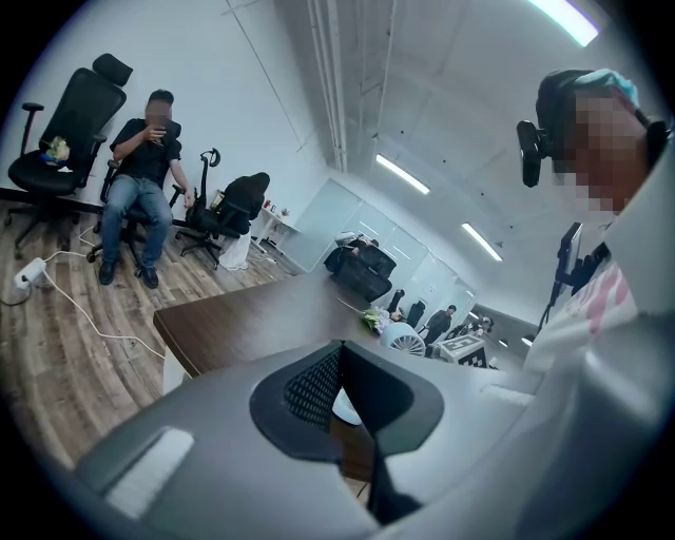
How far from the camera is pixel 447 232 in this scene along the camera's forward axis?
386.1 centimetres

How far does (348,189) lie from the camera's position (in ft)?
13.023

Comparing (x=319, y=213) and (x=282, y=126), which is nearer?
(x=282, y=126)

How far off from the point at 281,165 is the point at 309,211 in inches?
61.44

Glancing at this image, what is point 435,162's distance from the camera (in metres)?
2.787

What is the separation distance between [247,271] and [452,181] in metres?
4.225

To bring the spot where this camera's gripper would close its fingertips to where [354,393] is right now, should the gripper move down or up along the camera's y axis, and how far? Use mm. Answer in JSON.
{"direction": "down", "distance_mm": 31}

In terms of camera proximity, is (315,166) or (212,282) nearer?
(212,282)

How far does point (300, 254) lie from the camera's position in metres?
4.023

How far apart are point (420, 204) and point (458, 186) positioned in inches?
46.79

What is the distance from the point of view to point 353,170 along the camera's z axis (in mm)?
3958

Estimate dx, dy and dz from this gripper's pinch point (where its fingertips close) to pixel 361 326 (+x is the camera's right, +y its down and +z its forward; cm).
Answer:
(8.6, 21.8, 56.1)

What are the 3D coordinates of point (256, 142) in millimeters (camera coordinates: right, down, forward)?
(-1186, -1748, 1794)

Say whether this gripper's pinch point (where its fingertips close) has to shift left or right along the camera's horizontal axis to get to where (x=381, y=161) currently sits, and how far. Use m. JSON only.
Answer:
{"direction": "right", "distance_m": 0.806}

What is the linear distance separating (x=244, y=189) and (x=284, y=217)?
6.521 feet

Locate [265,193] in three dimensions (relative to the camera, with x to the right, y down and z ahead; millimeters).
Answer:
(-1402, -1345, 2692)

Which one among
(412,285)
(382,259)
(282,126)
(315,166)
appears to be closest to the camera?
(382,259)

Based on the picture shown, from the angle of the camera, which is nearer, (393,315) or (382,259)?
(382,259)

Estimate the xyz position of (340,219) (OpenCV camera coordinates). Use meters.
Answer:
(0.009, -1.155, 3.986)

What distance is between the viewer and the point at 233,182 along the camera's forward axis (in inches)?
59.51

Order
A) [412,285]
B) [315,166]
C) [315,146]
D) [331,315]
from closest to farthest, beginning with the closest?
[331,315] → [315,146] → [315,166] → [412,285]

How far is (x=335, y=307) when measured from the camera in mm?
684

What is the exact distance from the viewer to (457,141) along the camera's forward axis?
2045mm

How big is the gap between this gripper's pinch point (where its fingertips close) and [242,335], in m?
0.224

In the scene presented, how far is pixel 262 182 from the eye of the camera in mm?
1671

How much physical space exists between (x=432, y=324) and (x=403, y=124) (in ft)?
14.995

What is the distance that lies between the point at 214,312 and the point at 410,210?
4511 mm
